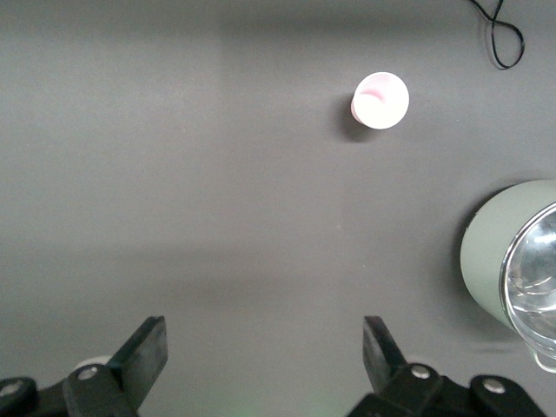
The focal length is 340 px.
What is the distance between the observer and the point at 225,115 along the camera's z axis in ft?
1.81

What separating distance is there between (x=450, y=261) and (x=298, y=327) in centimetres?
29.2

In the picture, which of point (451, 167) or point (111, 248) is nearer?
point (451, 167)

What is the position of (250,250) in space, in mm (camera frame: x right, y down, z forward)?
(-52, 71, 589)

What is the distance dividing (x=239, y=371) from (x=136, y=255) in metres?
0.29

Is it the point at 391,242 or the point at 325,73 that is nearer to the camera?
the point at 325,73

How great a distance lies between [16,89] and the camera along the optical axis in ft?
1.82

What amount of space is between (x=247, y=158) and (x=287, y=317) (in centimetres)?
29.2

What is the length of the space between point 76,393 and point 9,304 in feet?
2.29

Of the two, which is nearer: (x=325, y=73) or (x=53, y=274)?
(x=325, y=73)

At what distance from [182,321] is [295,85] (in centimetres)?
45.9

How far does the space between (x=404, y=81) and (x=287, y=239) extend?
321 millimetres

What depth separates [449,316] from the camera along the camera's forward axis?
0.60 meters

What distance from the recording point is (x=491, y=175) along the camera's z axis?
1.819 feet

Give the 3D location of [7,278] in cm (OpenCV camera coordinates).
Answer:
(-50.1, 12.6, 61.1)

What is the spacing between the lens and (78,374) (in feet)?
0.34

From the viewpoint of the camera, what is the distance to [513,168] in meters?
0.55

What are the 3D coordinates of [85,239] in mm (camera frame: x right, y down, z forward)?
(-347, 53, 595)

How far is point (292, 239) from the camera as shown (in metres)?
0.58

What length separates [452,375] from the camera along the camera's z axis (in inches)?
24.35

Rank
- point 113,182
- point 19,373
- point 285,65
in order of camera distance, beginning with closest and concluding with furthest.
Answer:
point 285,65 < point 113,182 < point 19,373

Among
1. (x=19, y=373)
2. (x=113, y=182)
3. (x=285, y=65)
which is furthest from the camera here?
(x=19, y=373)

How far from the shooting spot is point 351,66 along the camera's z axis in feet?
1.75
